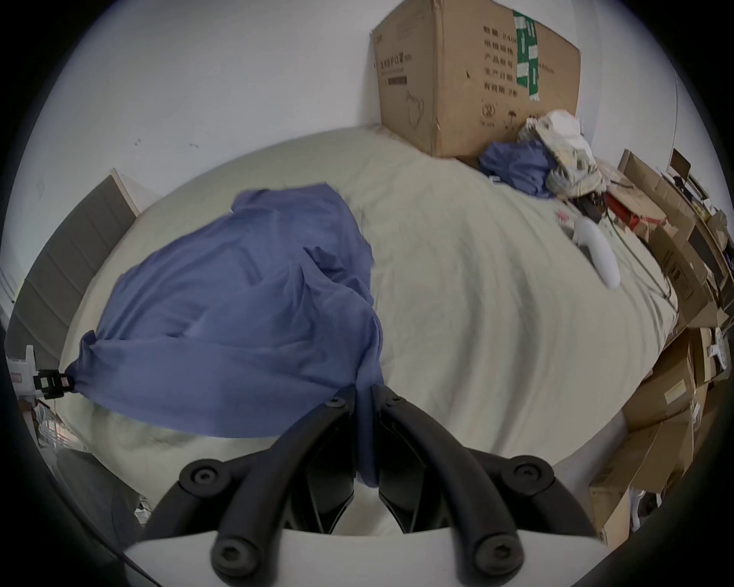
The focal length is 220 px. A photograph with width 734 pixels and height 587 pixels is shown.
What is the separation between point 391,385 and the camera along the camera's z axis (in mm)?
158

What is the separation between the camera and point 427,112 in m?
0.409

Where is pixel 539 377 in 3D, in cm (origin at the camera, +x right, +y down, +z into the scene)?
(14.9, 7.2, 14.1)

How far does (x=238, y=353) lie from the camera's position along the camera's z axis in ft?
0.565

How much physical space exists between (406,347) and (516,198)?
1.171 ft

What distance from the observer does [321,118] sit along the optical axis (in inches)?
30.61

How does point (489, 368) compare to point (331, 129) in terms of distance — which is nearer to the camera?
point (489, 368)

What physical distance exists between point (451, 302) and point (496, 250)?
0.359 feet

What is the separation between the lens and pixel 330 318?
175 millimetres

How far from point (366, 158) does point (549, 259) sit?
45.3 centimetres

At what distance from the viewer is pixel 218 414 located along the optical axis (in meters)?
0.138

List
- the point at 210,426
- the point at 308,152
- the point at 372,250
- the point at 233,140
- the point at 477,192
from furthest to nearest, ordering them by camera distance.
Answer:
the point at 233,140, the point at 308,152, the point at 477,192, the point at 372,250, the point at 210,426

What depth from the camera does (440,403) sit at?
144 mm

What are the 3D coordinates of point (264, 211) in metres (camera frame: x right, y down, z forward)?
(-0.158, -0.127, 0.295)

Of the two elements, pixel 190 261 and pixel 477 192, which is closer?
pixel 190 261

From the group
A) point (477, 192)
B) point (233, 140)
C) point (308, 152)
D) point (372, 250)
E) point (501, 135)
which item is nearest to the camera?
point (372, 250)

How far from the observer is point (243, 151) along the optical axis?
0.795m

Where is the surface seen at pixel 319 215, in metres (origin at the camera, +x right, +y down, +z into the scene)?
(-0.065, -0.107, 0.280)

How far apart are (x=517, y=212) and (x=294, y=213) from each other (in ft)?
1.164

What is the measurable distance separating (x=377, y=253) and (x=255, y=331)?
0.158 m

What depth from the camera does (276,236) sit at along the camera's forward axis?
0.260 meters

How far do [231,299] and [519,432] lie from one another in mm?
301

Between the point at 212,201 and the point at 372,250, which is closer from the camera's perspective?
the point at 372,250
